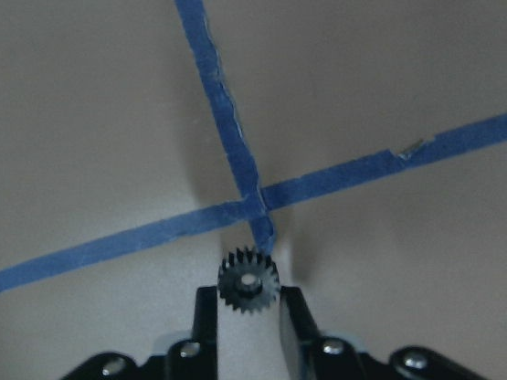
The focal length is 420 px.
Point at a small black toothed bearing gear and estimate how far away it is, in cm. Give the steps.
Position in the image: (248, 274)
Edges: (249, 249), (249, 311)
Span in the image = 311 - 249 = 62 px
Real span ~ 2.3 cm
Distance from the camera = focal length * real span / span in the image = 420 * 2.3 / 62 = 15.6 cm
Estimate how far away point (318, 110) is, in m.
0.162
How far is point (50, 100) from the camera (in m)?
0.175
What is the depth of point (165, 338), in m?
0.183
